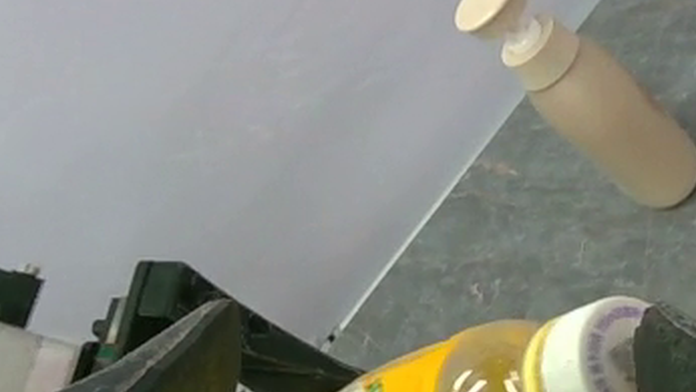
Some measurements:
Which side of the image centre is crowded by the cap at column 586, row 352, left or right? right
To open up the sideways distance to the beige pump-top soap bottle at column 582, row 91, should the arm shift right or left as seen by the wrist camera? left
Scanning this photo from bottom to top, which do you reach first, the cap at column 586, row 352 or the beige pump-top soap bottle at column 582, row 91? the cap
